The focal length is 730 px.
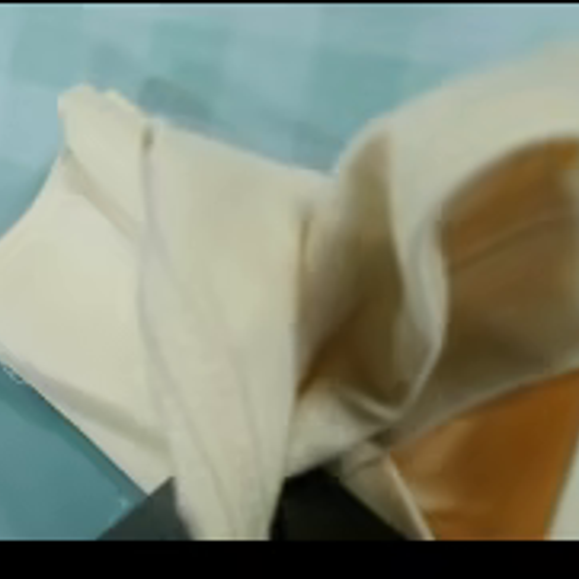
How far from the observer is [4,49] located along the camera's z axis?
369 mm

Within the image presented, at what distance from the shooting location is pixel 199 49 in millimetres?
330

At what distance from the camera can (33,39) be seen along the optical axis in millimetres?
363

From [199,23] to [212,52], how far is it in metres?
0.015

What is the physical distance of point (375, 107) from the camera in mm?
300

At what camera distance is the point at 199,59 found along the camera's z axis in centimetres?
33.0

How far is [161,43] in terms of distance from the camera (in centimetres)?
33.7

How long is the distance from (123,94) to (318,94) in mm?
95

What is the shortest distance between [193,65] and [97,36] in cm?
5.6

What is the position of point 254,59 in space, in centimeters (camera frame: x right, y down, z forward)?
(-1.5, -10.0, 32.1)

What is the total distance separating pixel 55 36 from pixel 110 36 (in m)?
0.032

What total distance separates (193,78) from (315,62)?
0.057 meters

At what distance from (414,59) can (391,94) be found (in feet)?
0.051

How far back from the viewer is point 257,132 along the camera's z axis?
1.045 ft

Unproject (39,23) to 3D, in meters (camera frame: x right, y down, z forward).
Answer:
(-0.124, -0.132, 0.362)

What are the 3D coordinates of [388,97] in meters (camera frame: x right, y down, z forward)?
(0.039, -0.077, 0.299)

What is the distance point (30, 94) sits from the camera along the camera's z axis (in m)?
0.362

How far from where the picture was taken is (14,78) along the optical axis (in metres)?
0.366
